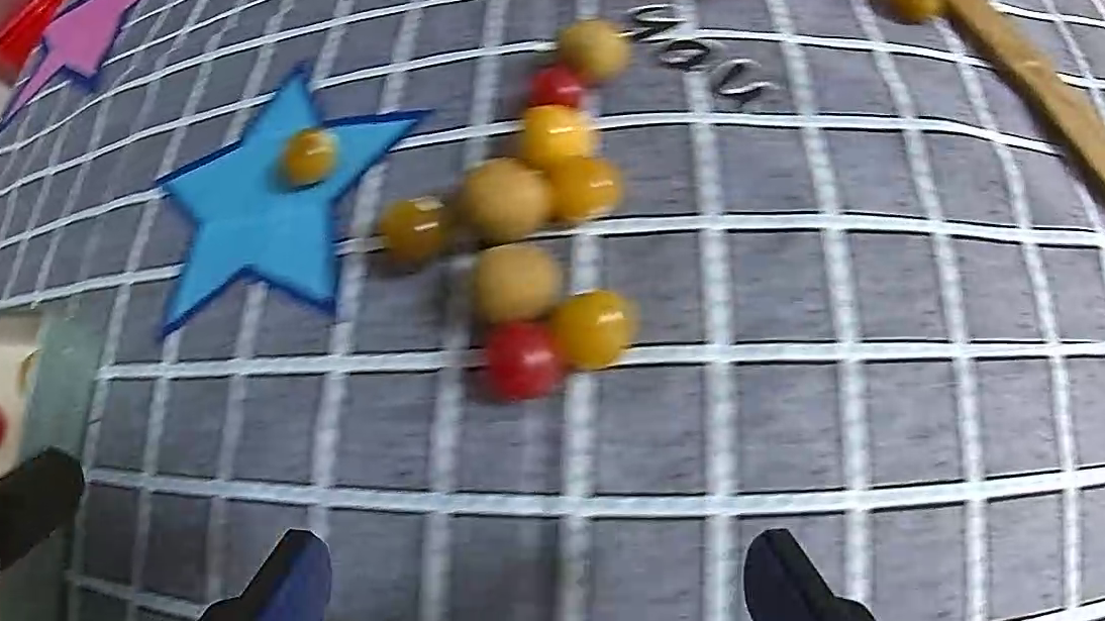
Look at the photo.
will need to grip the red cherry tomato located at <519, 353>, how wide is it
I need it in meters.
0.020 m.

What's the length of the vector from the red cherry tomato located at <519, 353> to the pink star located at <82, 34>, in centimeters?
45.4 cm.

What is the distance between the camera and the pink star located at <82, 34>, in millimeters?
324 mm.

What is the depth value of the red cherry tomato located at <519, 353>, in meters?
0.163 m.

